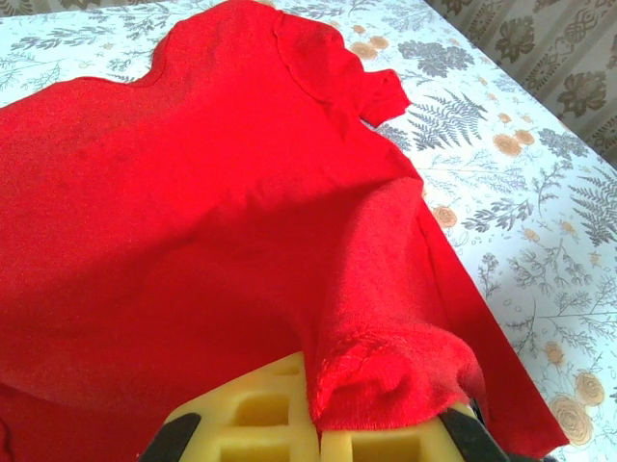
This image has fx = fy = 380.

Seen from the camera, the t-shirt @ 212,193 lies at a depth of 34.7 centimetres.
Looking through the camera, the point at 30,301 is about 25.5 centimetres away.
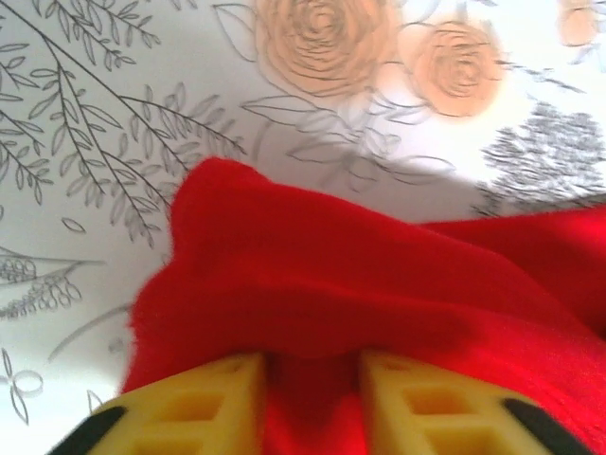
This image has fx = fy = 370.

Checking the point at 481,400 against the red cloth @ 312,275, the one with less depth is the point at 481,400.
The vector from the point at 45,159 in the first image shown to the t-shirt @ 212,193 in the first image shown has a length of 14.0 centimetres.
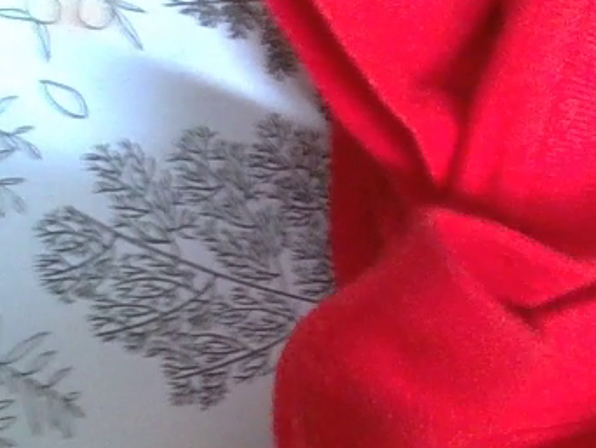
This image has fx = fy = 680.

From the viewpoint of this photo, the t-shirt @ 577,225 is 11.9 centimetres away.
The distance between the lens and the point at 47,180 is 11.9 centimetres.
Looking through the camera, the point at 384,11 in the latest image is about 12.5 centimetres away.
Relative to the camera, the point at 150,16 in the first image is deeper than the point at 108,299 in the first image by 20.2 centimetres.
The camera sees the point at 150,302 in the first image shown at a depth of 27.9 centimetres.
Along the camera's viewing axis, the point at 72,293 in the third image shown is 11.8 centimetres out.
